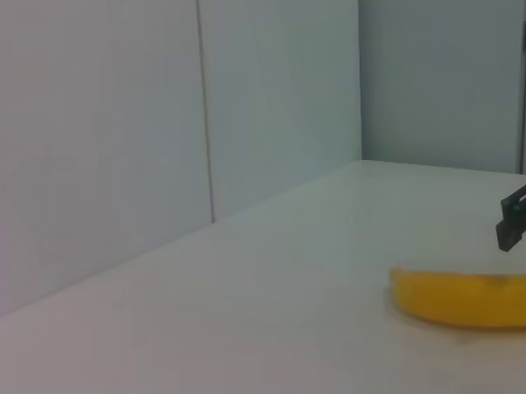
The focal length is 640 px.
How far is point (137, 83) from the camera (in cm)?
59.1
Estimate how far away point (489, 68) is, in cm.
88.5
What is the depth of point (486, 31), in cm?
87.5
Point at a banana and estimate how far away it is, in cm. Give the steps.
Pixel: (519, 301)
Edge pixels: (516, 328), (517, 275)
Span in the image = sqrt((517 - 516)^2 + (328 - 275)^2) = 53 px
Actual span: about 3.6 cm
Distance = focal length * actual span / span in the image = 640 * 3.6 / 53 = 43.5 cm
